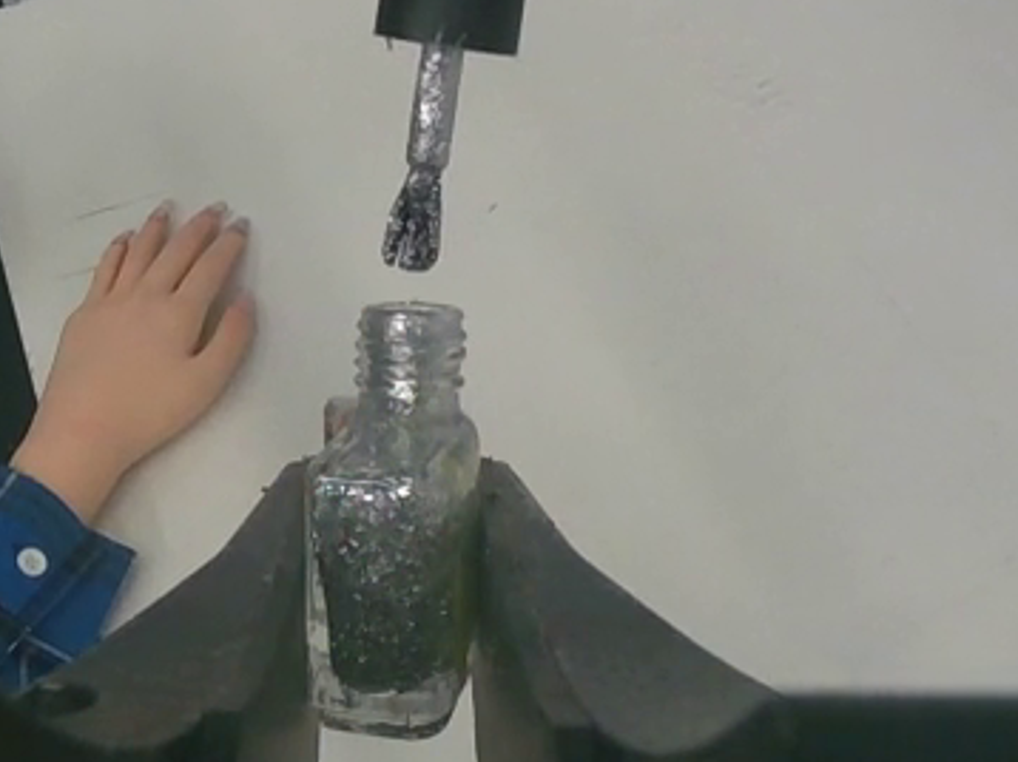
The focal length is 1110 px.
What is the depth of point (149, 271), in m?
0.568
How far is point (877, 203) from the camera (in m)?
0.643
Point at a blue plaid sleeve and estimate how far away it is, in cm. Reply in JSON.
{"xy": [12, 601], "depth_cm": 44.4}
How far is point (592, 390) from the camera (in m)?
0.568
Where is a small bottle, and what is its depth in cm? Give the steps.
Position in the image: (390, 490)
Edge pixels: (393, 305), (393, 734)
Apparent size = 734 − 305 = 429 px
Actual size ≈ 4.6 cm
Depth = focal length × actual size ÷ apparent size = 1110 × 4.6 ÷ 429 = 11.9 cm
